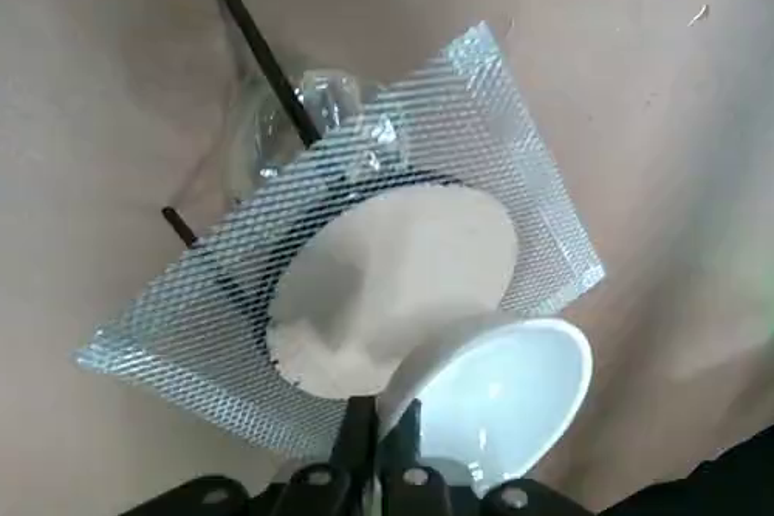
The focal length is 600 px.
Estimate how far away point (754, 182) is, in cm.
51.4
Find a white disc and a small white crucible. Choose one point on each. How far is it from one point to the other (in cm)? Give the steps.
White disc: at (383, 271), depth ≈ 17.5 cm
Small white crucible: at (505, 380), depth ≈ 16.7 cm
Offset across the image ≈ 4.6 cm
Depth offset = 17.5 − 16.7 = 0.8 cm
Total distance = √(offset across the image² + depth offset²) = √(4.6² + 0.8²) = 4.7 cm
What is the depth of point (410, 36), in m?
0.279
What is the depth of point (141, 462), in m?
0.359
